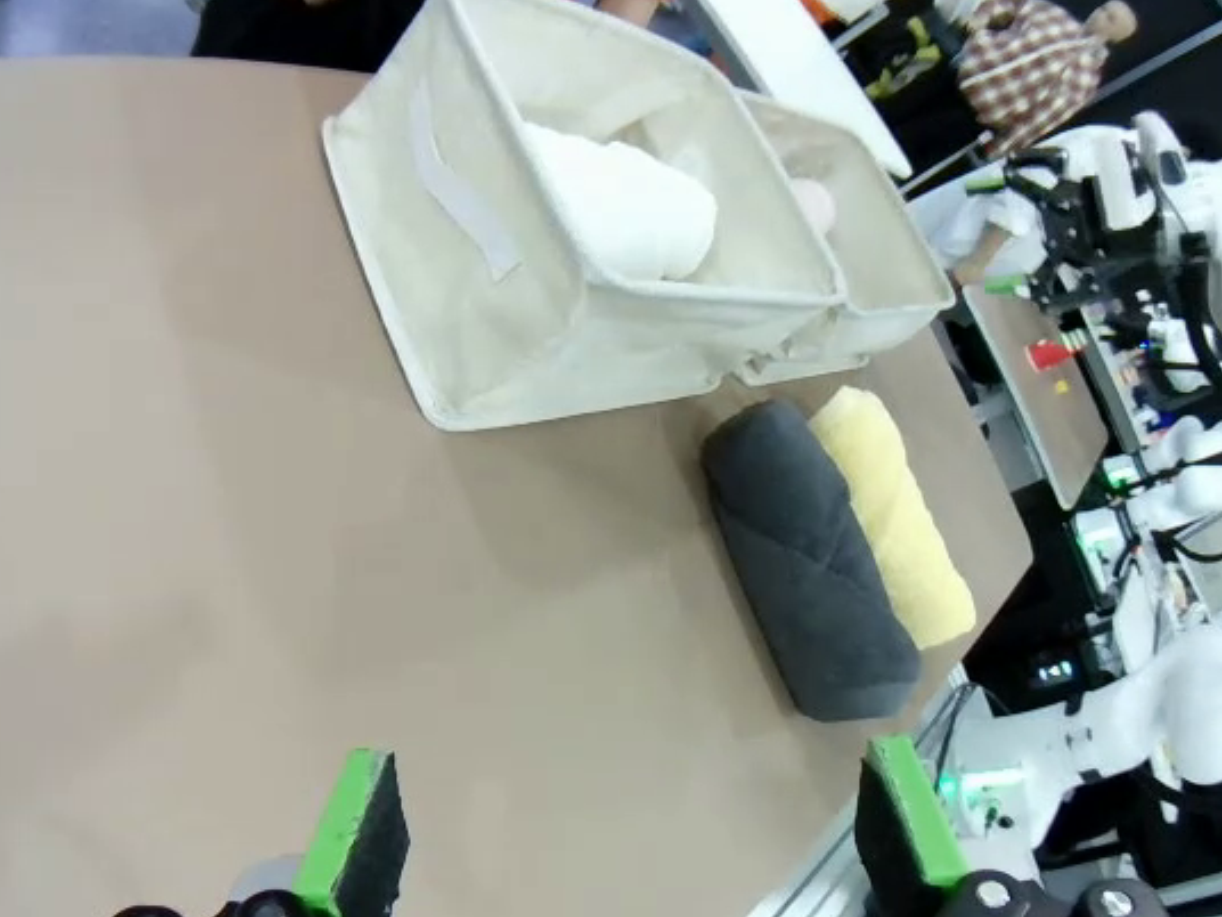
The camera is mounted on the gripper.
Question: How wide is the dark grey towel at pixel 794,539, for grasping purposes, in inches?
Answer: About 3 inches.

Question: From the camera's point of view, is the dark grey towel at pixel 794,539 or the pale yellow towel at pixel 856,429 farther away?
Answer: The pale yellow towel.

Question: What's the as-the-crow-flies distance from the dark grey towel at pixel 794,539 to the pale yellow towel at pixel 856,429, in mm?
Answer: About 169 millimeters.

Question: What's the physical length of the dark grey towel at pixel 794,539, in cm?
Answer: About 21 centimeters.

